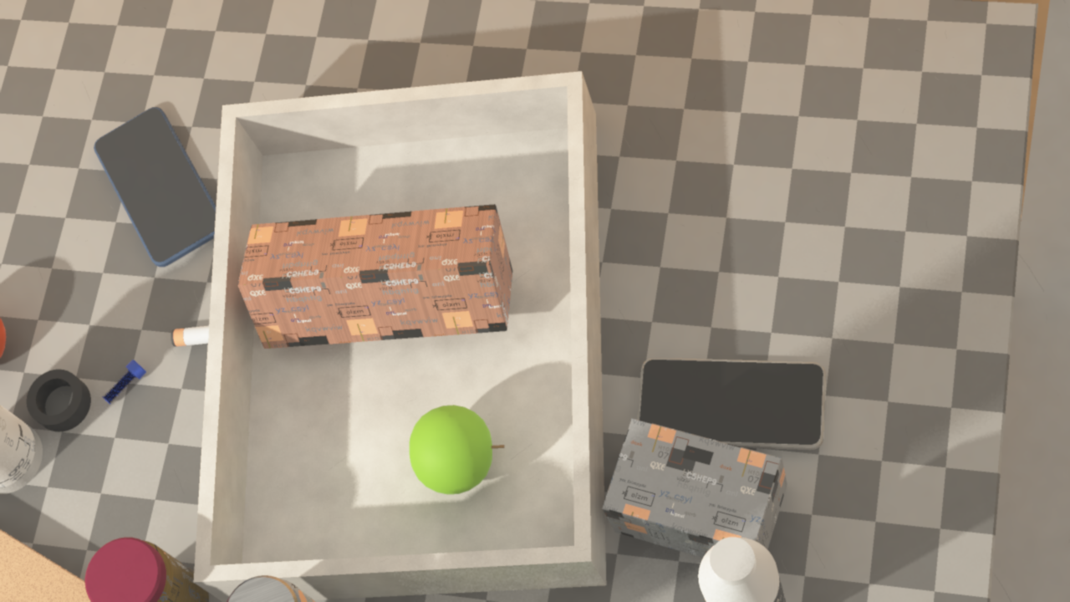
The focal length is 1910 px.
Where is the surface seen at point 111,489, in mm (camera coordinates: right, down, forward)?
(-343, 153, 1545)

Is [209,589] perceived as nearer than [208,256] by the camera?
Yes

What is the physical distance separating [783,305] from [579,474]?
227 millimetres

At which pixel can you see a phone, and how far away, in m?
(736, 400), 1.469 m

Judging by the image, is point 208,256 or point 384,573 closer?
point 384,573

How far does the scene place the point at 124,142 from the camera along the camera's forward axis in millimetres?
1656

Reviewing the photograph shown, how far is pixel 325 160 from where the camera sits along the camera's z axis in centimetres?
161.9

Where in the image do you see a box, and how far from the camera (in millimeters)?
(378,277), 1468 millimeters

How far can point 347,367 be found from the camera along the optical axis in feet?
5.067

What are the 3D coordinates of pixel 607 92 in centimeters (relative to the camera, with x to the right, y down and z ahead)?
(6.1, -17.5, 159.8)

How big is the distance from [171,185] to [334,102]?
0.583 feet

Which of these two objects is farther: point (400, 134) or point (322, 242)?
point (400, 134)

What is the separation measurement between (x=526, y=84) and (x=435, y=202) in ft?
0.432

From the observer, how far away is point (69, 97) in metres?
1.693

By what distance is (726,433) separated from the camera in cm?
146.1

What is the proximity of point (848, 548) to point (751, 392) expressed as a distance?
14.1 centimetres

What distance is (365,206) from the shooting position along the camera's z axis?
5.236ft

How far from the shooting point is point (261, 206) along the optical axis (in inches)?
63.54

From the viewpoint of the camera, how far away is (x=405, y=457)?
4.942 ft
